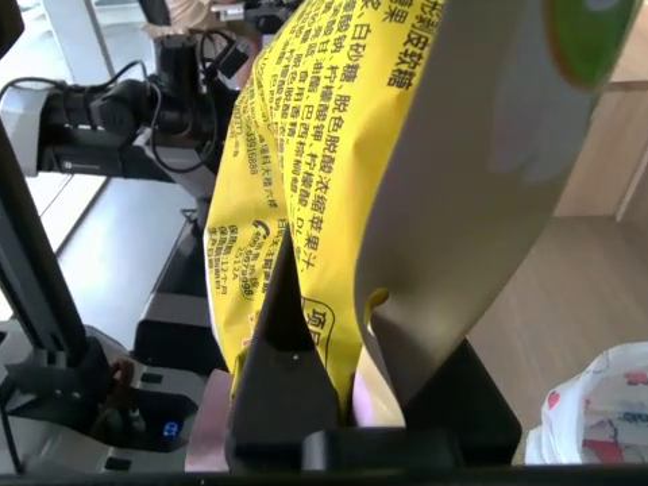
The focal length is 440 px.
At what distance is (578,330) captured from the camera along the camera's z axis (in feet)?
2.223

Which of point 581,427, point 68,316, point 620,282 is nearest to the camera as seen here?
point 68,316

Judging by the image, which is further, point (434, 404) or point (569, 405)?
point (569, 405)

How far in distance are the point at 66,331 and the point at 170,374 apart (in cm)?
17.0

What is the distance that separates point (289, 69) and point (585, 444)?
23.89 inches

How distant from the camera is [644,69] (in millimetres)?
755

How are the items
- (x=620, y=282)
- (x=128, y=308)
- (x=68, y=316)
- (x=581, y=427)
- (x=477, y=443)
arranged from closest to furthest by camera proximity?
(x=477, y=443), (x=68, y=316), (x=581, y=427), (x=620, y=282), (x=128, y=308)

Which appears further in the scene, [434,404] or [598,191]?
[598,191]

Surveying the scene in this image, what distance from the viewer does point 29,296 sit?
332 mm

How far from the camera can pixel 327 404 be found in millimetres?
70

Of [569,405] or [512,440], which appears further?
[569,405]

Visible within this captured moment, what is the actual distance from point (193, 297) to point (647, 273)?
0.738 metres

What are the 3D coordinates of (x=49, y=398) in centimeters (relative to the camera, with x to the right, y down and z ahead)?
(-27.2, 15.4, 41.7)

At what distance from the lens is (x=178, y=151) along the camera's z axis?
1.845 ft

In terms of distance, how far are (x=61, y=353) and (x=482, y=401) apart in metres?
0.415

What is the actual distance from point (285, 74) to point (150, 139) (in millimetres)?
528

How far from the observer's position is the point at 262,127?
10.6 cm

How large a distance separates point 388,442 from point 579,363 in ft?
2.240

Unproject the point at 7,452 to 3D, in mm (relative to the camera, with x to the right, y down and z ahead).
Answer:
(-299, 198, 395)

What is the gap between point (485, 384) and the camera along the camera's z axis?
0.076 metres

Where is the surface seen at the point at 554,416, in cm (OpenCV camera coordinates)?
(25.6, 19.3, 50.1)

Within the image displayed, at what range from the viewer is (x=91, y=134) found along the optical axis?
56.9cm

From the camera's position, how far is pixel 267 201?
0.108 metres
